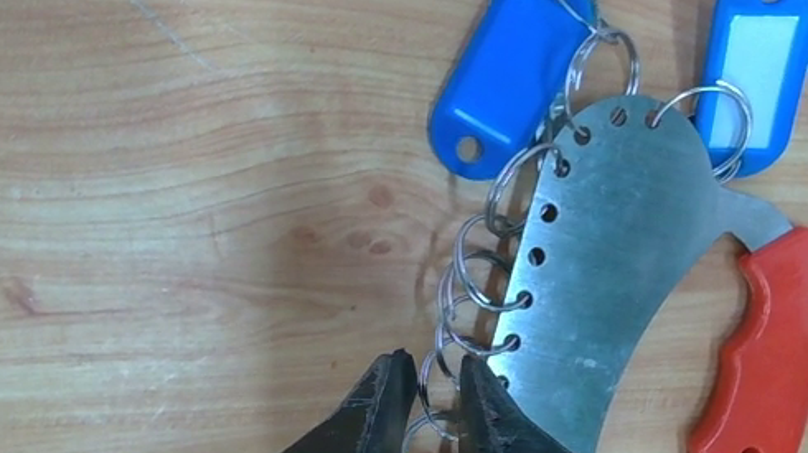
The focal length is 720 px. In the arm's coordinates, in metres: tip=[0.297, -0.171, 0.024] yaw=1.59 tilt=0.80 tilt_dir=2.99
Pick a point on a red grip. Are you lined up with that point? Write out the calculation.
Red grip: at (744, 437)
Where the gripper would land if it went straight down: (416, 355)
Error right in the image ≈ 0.082 m
Error up in the image ≈ -0.022 m
Image right, in the arm's axes = (cos(yaw), sin(yaw)) = (cos(1.59), sin(1.59)) = (-0.019, 1.000)
Image up, in the arm's axes = (-sin(yaw), cos(yaw)) = (-1.000, -0.019)
Move = error right × image right + error up × image up = 0.082 × (-0.019, 1.000) + (-0.022) × (-1.000, -0.019) = (0.020, 0.082) m
Goal = tip + move = (0.297, -0.171) + (0.020, 0.082) = (0.317, -0.089) m
Length of the move = √(0.020² + 0.082²) = 0.084 m
Lined up (within 0.02 m)? 0.084 ≥ 0.02, so no
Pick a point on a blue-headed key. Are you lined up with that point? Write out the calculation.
Blue-headed key: at (502, 89)
Where the gripper would land if it went straight down: (416, 355)
Error right in the image ≈ 0.016 m
Error up in the image ≈ 0.060 m
Image right, in the arm's axes = (cos(yaw), sin(yaw)) = (cos(1.59), sin(1.59)) = (-0.019, 1.000)
Image up, in the arm's axes = (-sin(yaw), cos(yaw)) = (-1.000, -0.019)
Move = error right × image right + error up × image up = 0.016 × (-0.019, 1.000) + 0.060 × (-1.000, -0.019) = (-0.060, 0.015) m
Goal = tip + move = (0.297, -0.171) + (-0.060, 0.015) = (0.237, -0.156) m
Length of the move = √((-0.060)² + 0.015²) = 0.062 m
Lined up (within 0.02 m)? 0.062 ≥ 0.02, so no
